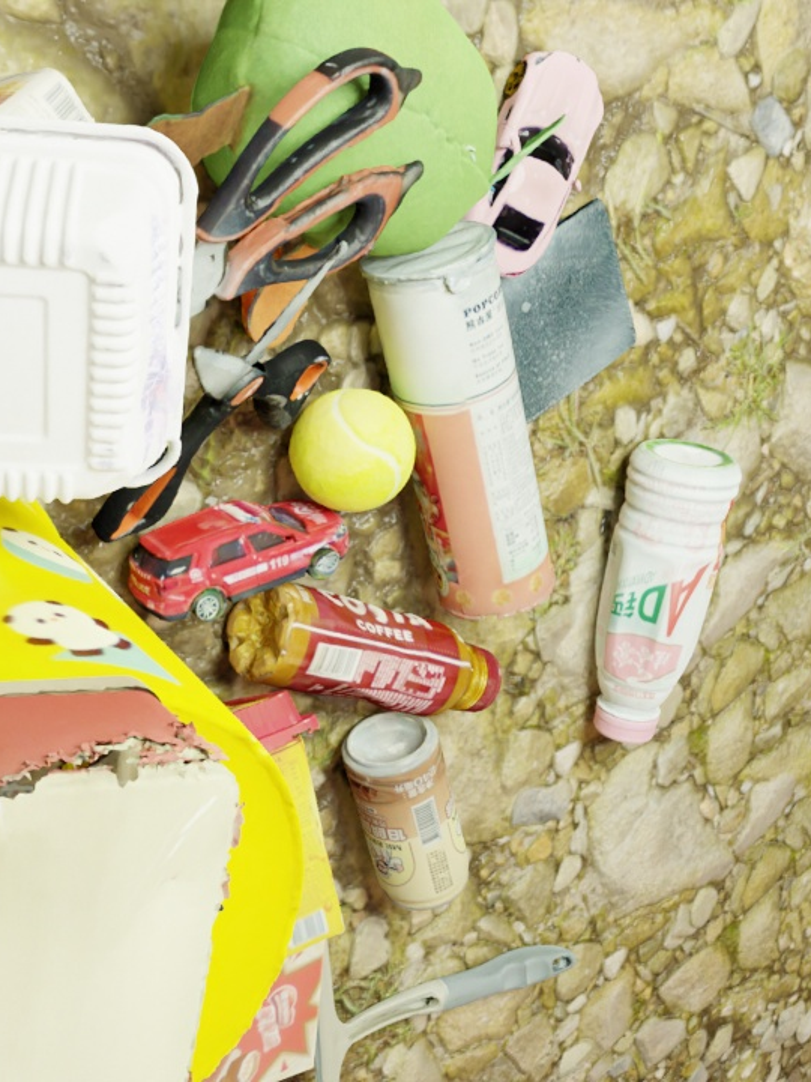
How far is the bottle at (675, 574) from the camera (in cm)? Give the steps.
Opposite edges: (693, 442), (618, 741)
True size parallel to the image plane ~ 19.9 cm
Size in the image = sqrt((693 - 618)**2 + (741 - 442)**2) = 308 px
Focal length ~ 1380 px
Depth = focal length * true size / size in the image = 1380 * 19.9 / 308 = 89.2 cm
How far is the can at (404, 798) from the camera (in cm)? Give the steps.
Opposite edges: (378, 713), (428, 910)
True size parallel to the image plane ~ 12.3 cm
Size in the image = sqrt((428 - 378)**2 + (910 - 713)**2) = 203 px
Depth = focal length * true size / size in the image = 1380 * 12.3 / 203 = 83.6 cm
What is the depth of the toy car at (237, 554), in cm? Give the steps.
Opposite edges: (130, 594), (339, 514)
True size parallel to the image plane ~ 11.6 cm
Size in the image = sqrt((339 - 130)**2 + (594 - 514)**2) = 224 px
Depth = focal length * true size / size in the image = 1380 * 11.6 / 224 = 71.5 cm
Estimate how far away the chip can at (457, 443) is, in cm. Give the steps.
Opposite edges: (429, 246), (515, 612)
True size parallel to the image plane ~ 20.6 cm
Size in the image = sqrt((515 - 429)**2 + (612 - 246)**2) = 376 px
Depth = focal length * true size / size in the image = 1380 * 20.6 / 376 = 75.6 cm
